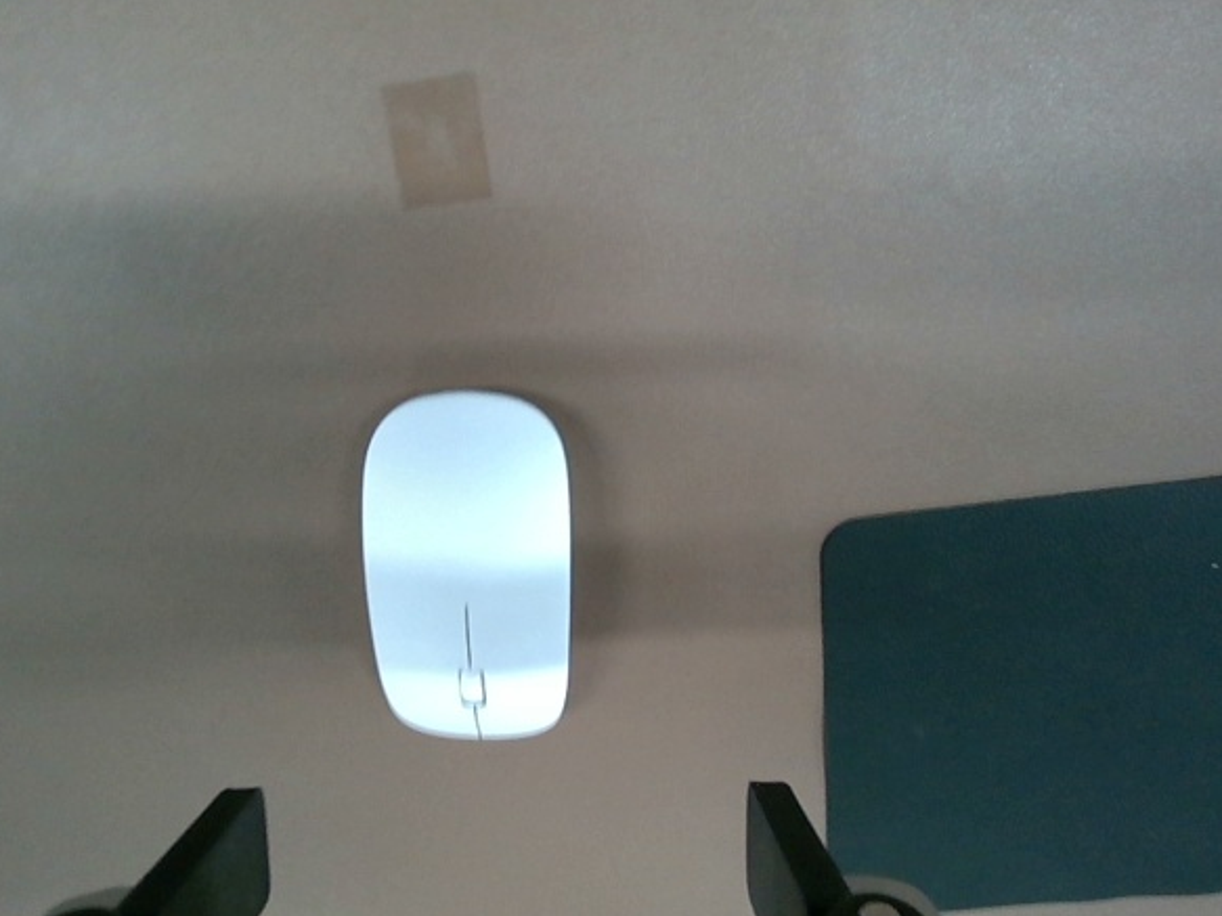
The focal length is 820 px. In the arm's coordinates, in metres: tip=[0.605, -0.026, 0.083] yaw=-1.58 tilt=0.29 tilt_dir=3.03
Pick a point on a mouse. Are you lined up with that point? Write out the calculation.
Mouse: at (464, 499)
Spot straight below the gripper: (533, 609)
Gap right in the image ≈ -0.018 m
Gap up in the image ≈ 0.033 m
Image right, in the arm's axes = (cos(yaw), sin(yaw)) = (cos(-1.58), sin(-1.58)) = (-0.009, -1.000)
Image up, in the arm's axes = (-sin(yaw), cos(yaw)) = (1.000, -0.009)
Move = gap right × image right + gap up × image up = -0.018 × (-0.009, -1.000) + 0.033 × (1.000, -0.009) = (0.033, 0.018) m
New position = tip + move = (0.605, -0.026) + (0.033, 0.018) = (0.638, -0.008) m
Distance to move = √(0.033² + 0.018²) = 0.038 m
Lined up (within 0.02 m)? 0.038 ≥ 0.02, so no
